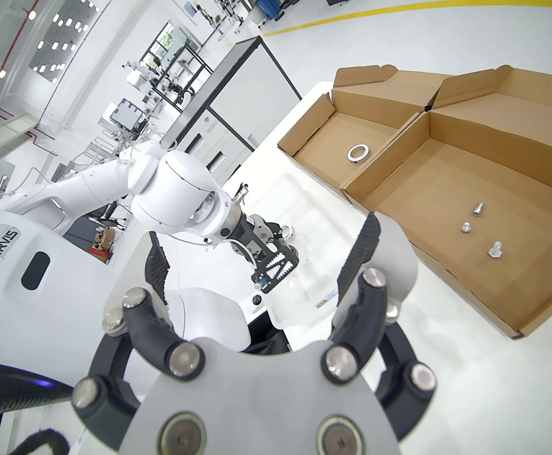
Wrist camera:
In camera coordinates, the surface at (352, 48) has a depth of 2.0 meters.
Of the surface at (108, 257) and the surface at (455, 101), the camera is farther from the surface at (108, 257).
The surface at (360, 38) lies at roughly 1.9 meters from the camera.
